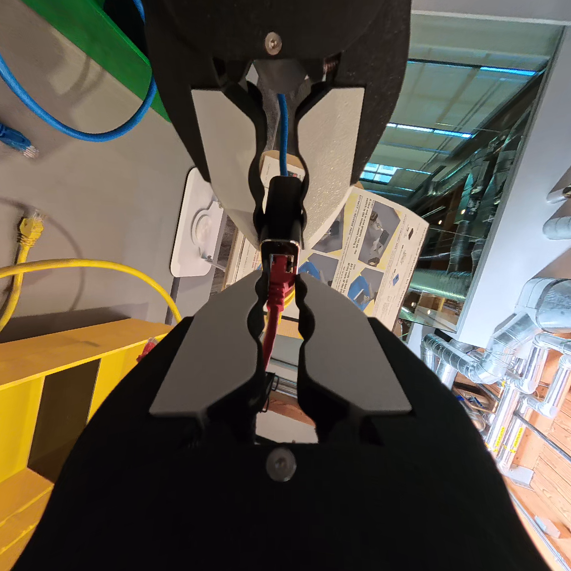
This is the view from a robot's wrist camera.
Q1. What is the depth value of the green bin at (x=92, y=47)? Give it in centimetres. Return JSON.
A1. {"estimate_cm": 25.7}

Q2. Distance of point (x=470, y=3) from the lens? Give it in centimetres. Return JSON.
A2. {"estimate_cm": 223.1}

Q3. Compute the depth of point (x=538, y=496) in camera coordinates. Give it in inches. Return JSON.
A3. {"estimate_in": 94.2}

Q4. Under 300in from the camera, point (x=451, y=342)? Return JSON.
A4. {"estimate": true}

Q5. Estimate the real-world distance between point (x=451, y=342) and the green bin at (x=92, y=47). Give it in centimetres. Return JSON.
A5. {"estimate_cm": 380.4}

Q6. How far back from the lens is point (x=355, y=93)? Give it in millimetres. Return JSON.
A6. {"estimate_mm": 100}

